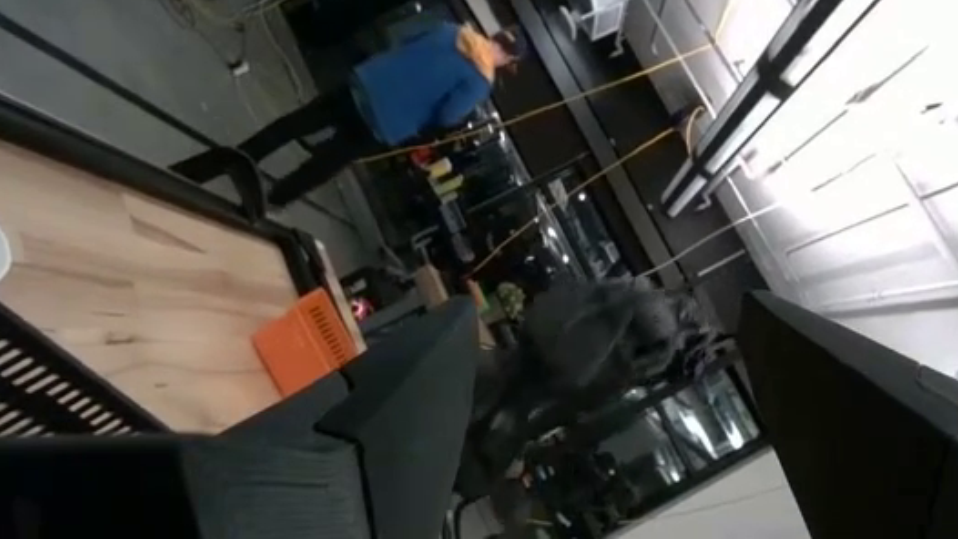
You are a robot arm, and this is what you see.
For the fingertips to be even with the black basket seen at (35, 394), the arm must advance 0.16 m.
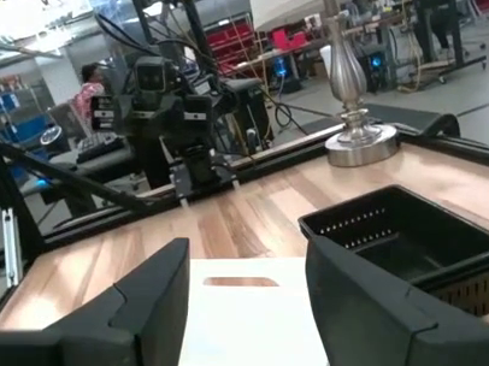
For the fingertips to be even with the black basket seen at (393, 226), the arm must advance 0.27 m.
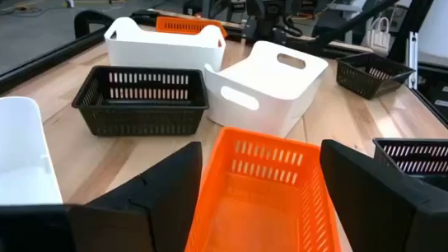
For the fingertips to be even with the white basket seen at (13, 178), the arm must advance 0.13 m.
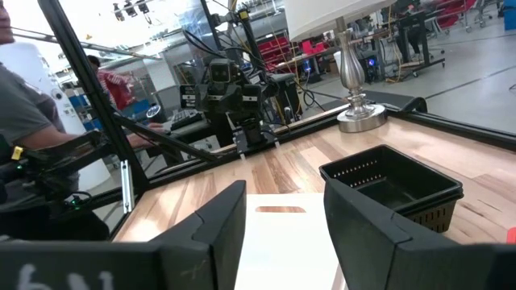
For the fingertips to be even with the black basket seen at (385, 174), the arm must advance 0.27 m.
